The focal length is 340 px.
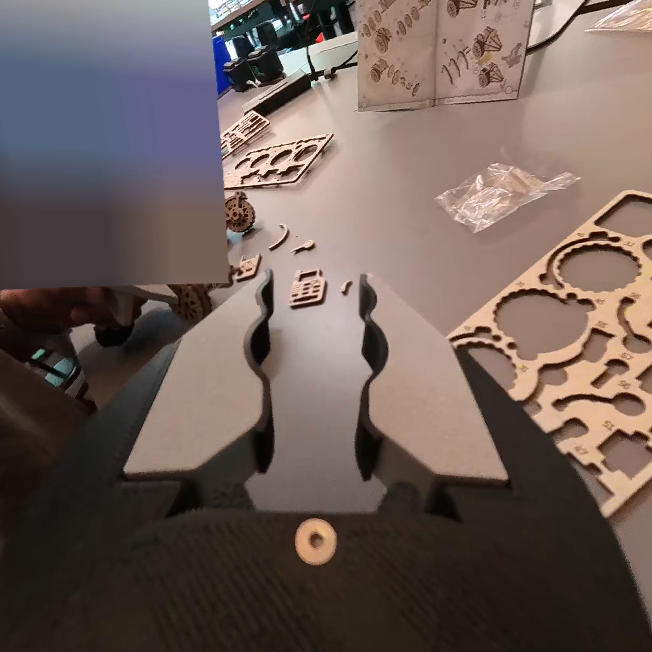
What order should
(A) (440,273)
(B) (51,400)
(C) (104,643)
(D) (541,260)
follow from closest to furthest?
(C) (104,643)
(D) (541,260)
(A) (440,273)
(B) (51,400)

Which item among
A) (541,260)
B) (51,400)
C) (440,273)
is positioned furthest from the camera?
(51,400)

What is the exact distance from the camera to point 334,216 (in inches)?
12.01

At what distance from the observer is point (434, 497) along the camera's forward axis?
0.067 meters

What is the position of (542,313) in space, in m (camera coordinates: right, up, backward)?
(0.109, 0.008, -0.174)

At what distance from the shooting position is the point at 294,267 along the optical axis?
0.285 metres

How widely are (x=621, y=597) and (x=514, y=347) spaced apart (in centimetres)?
13.2

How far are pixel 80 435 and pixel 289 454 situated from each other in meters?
0.131

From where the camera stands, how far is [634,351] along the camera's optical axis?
0.487 ft

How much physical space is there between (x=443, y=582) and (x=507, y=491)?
0.023m

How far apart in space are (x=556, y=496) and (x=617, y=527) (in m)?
0.091

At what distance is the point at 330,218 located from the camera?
0.306m

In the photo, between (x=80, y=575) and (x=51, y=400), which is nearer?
(x=80, y=575)

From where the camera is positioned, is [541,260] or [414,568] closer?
[414,568]

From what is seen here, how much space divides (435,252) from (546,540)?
0.640 ft

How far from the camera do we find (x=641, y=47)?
0.858 feet

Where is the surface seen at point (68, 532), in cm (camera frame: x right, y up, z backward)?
(-4.1, -3.2, -5.6)

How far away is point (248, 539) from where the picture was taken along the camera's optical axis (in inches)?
2.05

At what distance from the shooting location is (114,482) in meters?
0.062

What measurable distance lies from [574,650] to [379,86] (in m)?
0.446

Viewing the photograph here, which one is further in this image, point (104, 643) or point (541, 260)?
point (541, 260)

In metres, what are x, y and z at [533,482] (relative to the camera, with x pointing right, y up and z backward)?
(0.037, -0.028, -0.064)

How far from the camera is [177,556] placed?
0.050 metres
